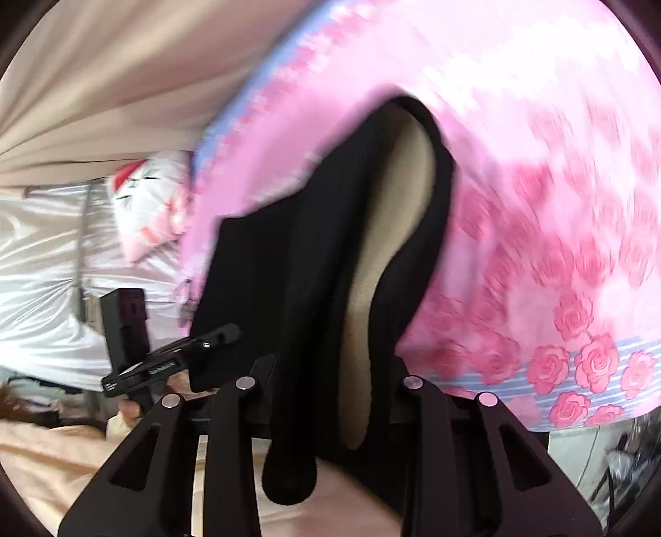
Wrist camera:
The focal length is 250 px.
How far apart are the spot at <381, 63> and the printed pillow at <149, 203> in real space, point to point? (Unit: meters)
0.861 metres
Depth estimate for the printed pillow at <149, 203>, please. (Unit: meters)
0.717 metres
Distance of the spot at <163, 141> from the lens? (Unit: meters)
0.643 metres
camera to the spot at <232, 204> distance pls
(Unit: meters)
0.469 metres
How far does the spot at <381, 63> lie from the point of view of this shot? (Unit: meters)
0.204 metres
